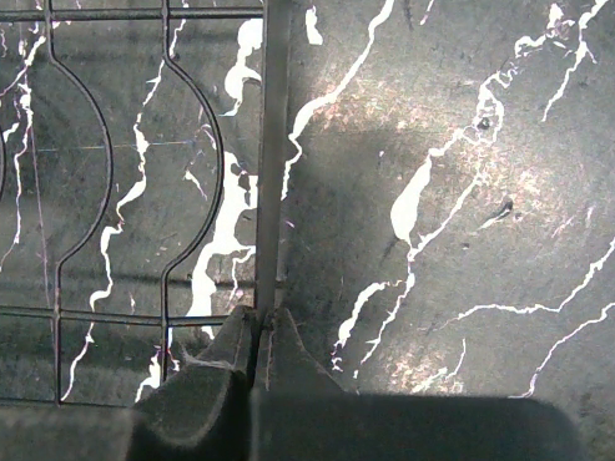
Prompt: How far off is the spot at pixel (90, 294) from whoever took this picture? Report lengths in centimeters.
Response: 19.2

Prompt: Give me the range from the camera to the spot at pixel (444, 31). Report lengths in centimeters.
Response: 17.2

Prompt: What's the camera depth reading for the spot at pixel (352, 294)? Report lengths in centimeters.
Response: 18.5

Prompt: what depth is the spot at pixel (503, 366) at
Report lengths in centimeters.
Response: 18.4

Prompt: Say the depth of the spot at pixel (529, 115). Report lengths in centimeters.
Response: 17.3

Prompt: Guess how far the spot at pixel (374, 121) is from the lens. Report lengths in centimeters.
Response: 17.7

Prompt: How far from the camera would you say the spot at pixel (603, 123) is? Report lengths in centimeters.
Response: 17.1

